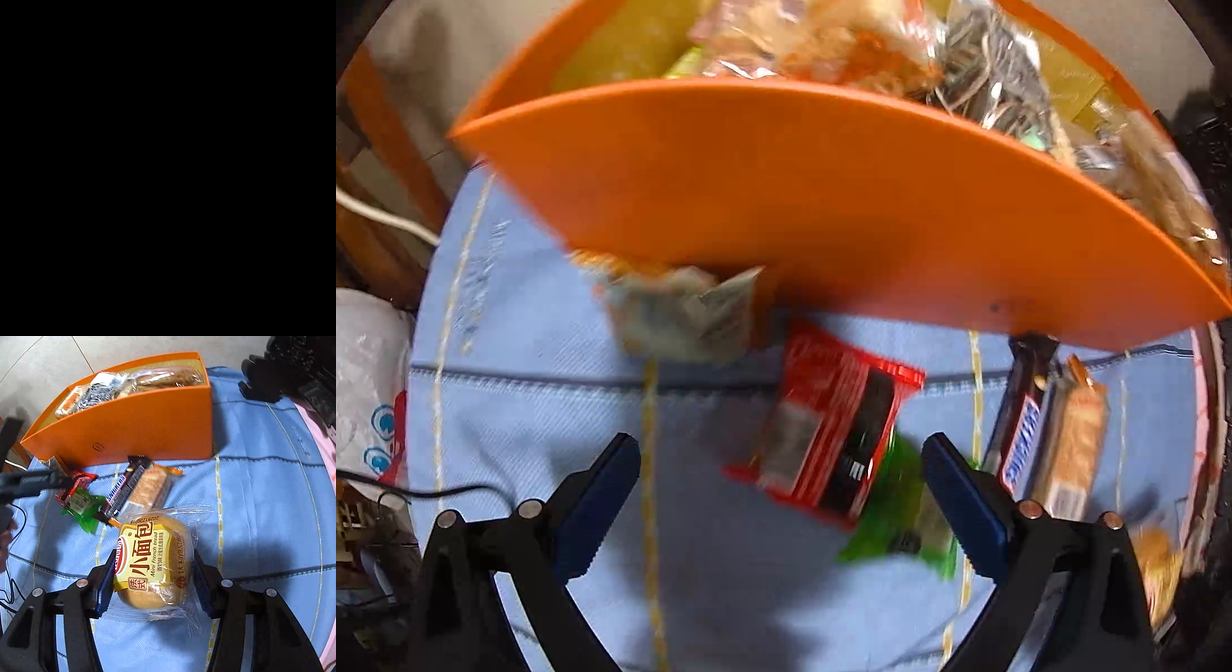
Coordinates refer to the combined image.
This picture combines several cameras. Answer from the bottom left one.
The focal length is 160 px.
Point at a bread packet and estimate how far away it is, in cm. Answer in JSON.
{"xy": [152, 563], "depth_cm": 8.4}
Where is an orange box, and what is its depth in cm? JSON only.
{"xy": [128, 429], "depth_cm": 17.8}
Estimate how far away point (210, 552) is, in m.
0.167
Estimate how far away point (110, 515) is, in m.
0.204
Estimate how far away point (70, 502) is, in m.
0.207
